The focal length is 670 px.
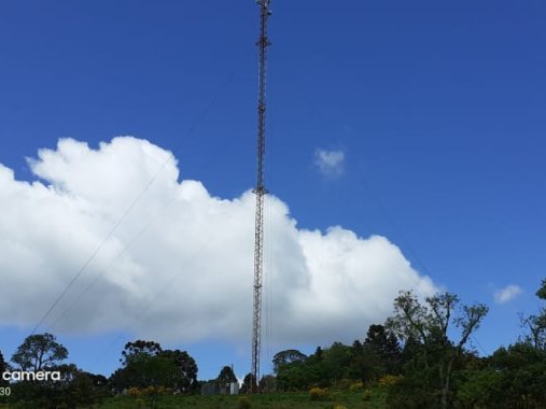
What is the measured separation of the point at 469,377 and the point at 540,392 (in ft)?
21.5

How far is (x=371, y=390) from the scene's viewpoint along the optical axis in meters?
77.0

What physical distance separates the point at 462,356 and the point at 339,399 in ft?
48.5

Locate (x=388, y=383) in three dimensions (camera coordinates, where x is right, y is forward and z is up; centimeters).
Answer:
(1370, 7883, -2130)

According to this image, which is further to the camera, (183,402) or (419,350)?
(183,402)

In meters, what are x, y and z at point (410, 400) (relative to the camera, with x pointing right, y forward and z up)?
(10.05, 48.28, -14.32)

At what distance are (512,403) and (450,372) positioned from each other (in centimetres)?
621

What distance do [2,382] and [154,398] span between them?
1458cm

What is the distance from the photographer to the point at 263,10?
63264 mm

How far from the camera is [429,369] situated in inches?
2048

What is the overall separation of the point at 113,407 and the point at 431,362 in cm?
3038

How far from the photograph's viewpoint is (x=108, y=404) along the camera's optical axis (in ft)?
226

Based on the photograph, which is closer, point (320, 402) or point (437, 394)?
point (437, 394)

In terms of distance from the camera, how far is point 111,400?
242 feet

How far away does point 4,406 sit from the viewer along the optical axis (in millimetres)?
54326

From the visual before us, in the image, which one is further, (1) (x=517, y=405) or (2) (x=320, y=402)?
(2) (x=320, y=402)

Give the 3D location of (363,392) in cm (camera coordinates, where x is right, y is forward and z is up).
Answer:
(1036, 7604, -2150)

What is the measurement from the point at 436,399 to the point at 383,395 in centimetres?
2033

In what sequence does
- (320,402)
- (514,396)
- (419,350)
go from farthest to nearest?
(320,402) > (419,350) > (514,396)

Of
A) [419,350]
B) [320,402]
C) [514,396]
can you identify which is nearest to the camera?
[514,396]

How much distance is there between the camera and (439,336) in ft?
178

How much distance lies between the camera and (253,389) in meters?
78.8

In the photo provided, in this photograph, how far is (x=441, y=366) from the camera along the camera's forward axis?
50679mm
